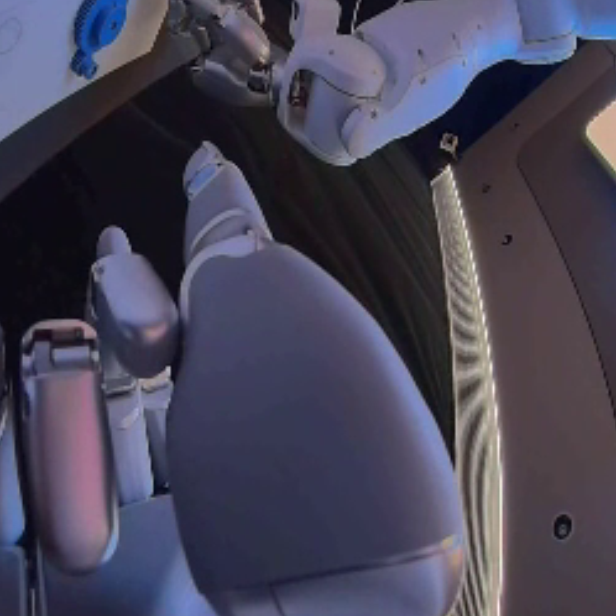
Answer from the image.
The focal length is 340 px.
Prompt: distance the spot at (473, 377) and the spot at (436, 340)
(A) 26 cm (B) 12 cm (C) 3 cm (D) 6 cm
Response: (A) 26 cm

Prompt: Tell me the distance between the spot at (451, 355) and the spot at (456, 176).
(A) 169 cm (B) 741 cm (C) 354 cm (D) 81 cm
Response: (A) 169 cm

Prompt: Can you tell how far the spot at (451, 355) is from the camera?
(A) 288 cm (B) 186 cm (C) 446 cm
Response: (B) 186 cm

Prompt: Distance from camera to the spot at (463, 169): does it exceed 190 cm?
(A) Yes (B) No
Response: (A) Yes

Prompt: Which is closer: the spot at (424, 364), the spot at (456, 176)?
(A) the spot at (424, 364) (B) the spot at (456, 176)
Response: (A) the spot at (424, 364)

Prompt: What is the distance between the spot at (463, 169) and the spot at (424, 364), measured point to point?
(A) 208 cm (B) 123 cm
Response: (A) 208 cm

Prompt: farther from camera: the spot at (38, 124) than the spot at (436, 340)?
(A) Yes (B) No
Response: (B) No

